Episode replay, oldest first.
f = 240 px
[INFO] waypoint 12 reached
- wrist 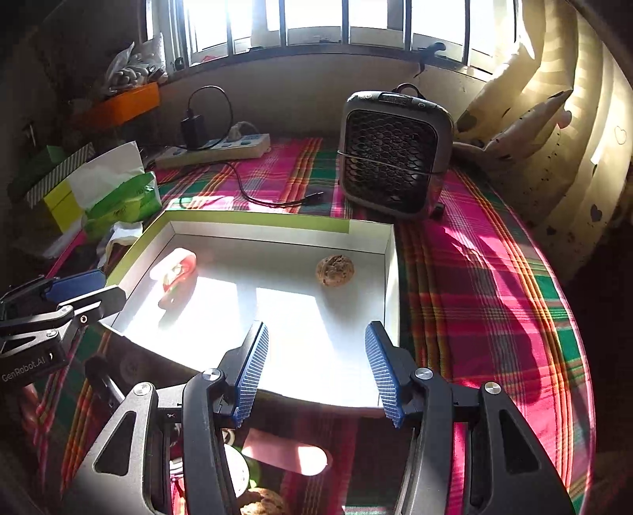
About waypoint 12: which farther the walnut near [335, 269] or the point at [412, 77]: The point at [412, 77].
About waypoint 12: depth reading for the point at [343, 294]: 19.2 centimetres.
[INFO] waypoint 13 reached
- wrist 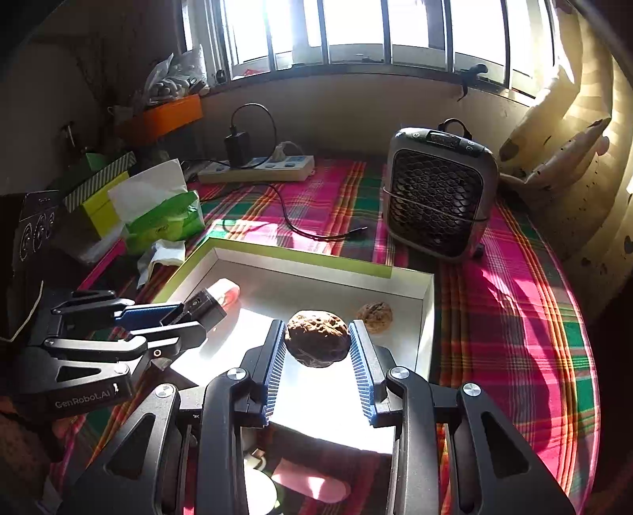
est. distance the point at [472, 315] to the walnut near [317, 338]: 17.7 centimetres.
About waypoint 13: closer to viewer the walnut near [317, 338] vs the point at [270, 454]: The walnut near [317, 338].
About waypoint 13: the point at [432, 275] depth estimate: 18.9 centimetres.
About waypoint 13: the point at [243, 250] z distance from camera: 25.4 centimetres.
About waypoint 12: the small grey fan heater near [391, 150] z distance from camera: 20.9 centimetres.
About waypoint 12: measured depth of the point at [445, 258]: 21.9 centimetres.
